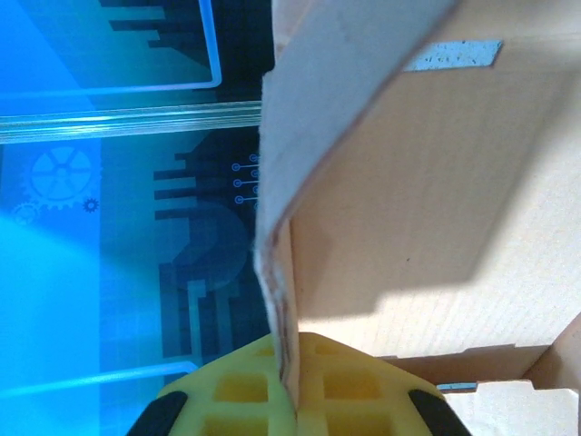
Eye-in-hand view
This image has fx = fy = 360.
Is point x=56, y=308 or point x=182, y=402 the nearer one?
Point x=182, y=402.
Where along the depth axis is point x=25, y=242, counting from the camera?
67.9 cm.
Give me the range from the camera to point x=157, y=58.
62.0 cm.
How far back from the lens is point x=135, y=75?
65.4 cm.
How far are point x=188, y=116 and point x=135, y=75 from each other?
13.2 cm.
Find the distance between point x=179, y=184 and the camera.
73.5 cm.
